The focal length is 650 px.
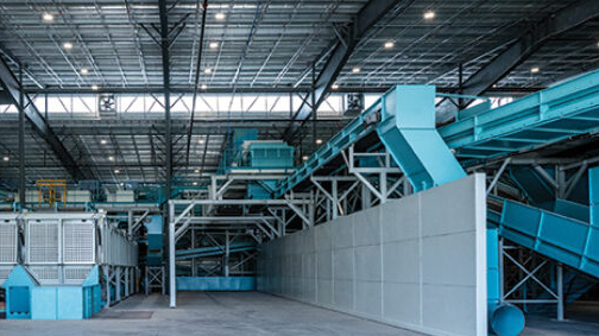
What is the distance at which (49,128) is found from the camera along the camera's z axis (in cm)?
3338

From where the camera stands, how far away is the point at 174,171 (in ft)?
153

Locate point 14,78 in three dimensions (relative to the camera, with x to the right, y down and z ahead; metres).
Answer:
(-12.04, -3.78, 26.14)

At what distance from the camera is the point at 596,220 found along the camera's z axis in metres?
15.6

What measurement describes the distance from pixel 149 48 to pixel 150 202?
418 inches

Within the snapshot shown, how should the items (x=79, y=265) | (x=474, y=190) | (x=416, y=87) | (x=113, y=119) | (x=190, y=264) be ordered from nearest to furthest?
(x=474, y=190)
(x=416, y=87)
(x=79, y=265)
(x=113, y=119)
(x=190, y=264)

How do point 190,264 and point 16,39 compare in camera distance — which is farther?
point 190,264

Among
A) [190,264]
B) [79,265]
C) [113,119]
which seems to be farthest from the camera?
[190,264]

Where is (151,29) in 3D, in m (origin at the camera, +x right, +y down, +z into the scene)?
(-5.48, -5.14, 23.46)

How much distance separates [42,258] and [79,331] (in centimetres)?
449

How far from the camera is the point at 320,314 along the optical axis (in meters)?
20.6

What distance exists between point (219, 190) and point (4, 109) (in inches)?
604

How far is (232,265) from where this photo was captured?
41070 millimetres

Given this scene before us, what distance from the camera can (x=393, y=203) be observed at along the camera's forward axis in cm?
1647

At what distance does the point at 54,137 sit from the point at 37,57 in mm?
9173

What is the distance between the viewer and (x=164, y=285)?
35.5m

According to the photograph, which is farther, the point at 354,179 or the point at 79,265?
the point at 354,179

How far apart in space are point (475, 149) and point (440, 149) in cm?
184

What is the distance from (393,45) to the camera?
87.5ft

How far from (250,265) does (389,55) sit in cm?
1896

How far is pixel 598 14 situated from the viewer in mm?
22062

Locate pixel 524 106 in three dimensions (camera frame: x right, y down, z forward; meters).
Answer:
(4.53, -1.27, 14.15)
